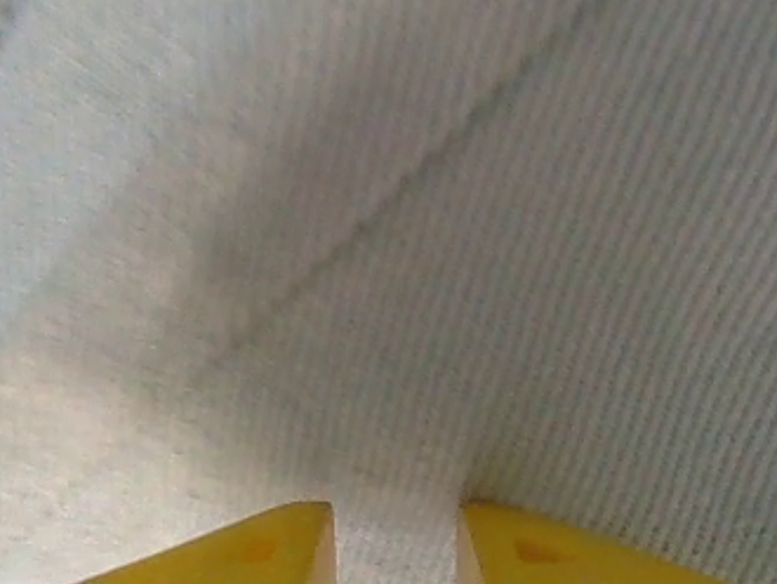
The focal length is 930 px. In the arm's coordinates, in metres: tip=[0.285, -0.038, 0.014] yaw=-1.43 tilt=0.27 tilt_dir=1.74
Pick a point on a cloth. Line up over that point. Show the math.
Cloth: pixel (394, 71)
Spot straight below the gripper: (408, 515)
Gap right in the image ≈ -0.001 m
Gap up in the image ≈ 0.049 m
Image right, in the arm's axes = (cos(yaw), sin(yaw)) = (cos(-1.43), sin(-1.43)) = (0.140, -0.990)
Image up, in the arm's axes = (-sin(yaw), cos(yaw)) = (0.990, 0.140)
Move = gap right × image right + gap up × image up = -0.001 × (0.140, -0.990) + 0.049 × (0.990, 0.140) = (0.048, 0.008) m
New position = tip + move = (0.285, -0.038) + (0.048, 0.008) = (0.333, -0.030) m
Distance to move = √(0.048² + 0.008²) = 0.049 m
Lined up already (within 0.02 m)? 0.049 ≥ 0.02, so no
